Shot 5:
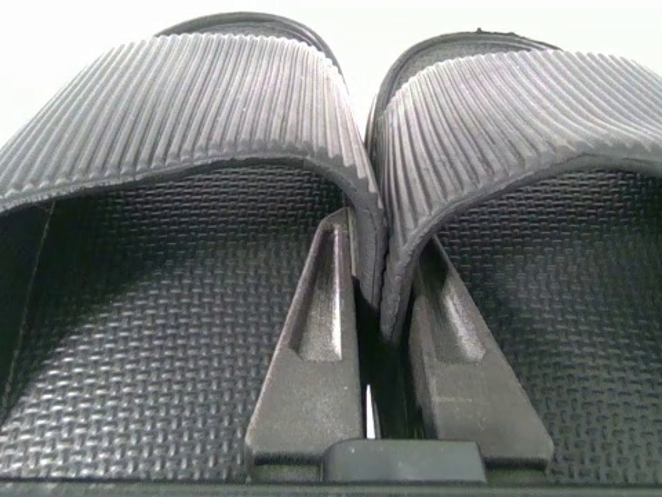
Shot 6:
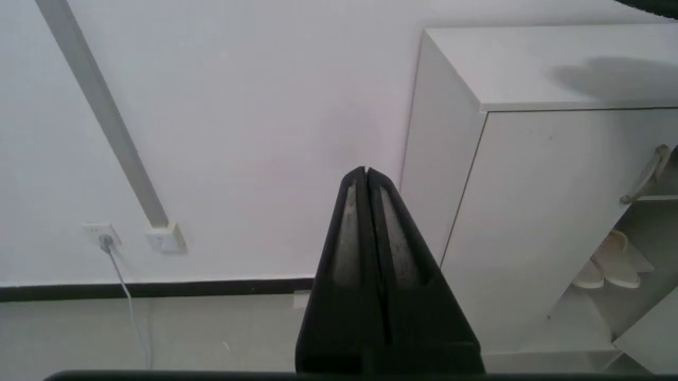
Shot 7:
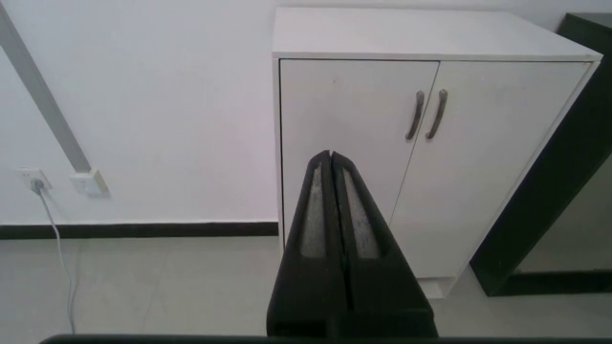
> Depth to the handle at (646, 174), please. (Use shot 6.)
Around 44.1 cm
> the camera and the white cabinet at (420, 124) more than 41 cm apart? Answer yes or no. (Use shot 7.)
Yes
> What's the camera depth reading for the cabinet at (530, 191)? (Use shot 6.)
Around 44.4 cm
